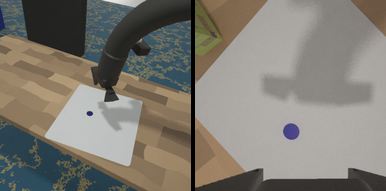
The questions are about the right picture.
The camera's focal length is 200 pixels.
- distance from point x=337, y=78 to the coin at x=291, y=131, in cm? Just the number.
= 9.9
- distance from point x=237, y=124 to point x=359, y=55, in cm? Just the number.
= 20.0
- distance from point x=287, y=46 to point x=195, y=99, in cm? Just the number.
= 16.4
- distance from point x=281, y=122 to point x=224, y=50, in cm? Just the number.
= 13.2
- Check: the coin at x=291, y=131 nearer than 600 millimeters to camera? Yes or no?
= yes
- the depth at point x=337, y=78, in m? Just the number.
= 0.260
